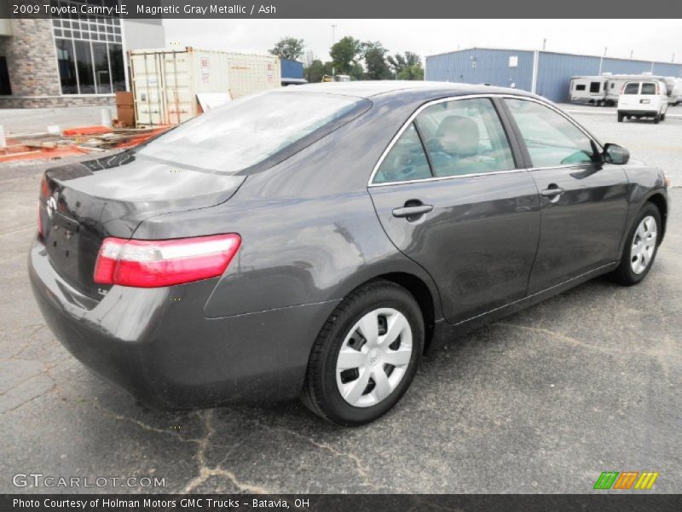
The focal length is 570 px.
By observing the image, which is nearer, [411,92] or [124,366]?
[124,366]

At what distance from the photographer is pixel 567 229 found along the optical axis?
3469mm

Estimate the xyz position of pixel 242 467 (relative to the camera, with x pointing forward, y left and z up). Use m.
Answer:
(2.40, 0.41, -0.88)

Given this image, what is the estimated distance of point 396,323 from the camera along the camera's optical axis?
2.62m

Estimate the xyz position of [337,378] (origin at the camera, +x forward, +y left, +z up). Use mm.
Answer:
(2441, 16, -523)

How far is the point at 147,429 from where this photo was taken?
8.66 ft

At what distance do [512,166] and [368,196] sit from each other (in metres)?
1.13

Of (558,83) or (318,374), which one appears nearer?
(318,374)

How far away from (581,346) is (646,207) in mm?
1433

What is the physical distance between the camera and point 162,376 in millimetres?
2070

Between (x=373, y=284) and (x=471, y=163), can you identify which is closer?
(x=373, y=284)

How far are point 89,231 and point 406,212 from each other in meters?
1.33

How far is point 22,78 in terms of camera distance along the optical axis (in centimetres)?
2828

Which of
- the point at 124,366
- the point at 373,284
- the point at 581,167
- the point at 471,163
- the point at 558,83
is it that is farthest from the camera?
the point at 558,83

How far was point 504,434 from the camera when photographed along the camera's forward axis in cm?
261

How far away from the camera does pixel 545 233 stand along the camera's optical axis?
331cm

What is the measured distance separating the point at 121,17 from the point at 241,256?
34.0 m

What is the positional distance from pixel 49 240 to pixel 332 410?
4.95 feet

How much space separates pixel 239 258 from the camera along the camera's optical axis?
6.90 ft

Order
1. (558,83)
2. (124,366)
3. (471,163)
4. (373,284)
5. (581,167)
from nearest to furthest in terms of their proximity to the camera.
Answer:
(124,366) → (373,284) → (471,163) → (581,167) → (558,83)

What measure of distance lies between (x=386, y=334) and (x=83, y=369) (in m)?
1.73

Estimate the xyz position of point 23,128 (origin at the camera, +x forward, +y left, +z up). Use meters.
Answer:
(18.98, 10.55, 4.23)

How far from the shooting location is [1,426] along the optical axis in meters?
2.64
